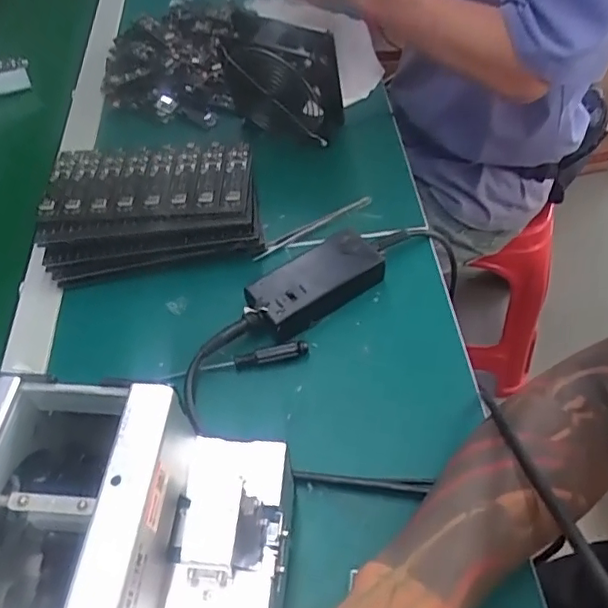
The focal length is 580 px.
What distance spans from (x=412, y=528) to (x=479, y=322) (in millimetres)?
1025

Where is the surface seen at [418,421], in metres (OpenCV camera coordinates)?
(0.089, 0.092, 0.448)

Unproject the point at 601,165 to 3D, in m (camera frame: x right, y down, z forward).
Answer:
(0.739, -0.344, 1.430)

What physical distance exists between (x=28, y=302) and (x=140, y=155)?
176mm

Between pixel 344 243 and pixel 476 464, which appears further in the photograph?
pixel 344 243

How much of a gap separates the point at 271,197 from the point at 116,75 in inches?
9.62

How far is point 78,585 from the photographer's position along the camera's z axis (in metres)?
0.24

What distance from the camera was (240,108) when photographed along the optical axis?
64.3 cm

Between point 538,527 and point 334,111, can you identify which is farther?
point 334,111

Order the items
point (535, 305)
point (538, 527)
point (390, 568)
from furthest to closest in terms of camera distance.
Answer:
point (535, 305) → point (538, 527) → point (390, 568)

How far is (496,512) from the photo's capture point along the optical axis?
316mm

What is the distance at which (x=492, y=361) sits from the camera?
1.13 m

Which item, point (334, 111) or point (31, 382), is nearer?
point (31, 382)

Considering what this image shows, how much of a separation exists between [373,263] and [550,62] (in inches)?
10.02

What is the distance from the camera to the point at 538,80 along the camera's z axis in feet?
1.83

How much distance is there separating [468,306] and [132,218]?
0.94 m

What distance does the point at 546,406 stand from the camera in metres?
0.37

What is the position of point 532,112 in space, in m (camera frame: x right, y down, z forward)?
(0.259, -0.217, 0.652)

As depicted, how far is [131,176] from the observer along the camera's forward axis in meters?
0.55

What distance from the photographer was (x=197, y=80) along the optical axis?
69.3cm

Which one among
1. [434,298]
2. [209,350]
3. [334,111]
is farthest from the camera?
[334,111]

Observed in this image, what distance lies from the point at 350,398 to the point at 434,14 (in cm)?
38.4

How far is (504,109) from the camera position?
2.236ft
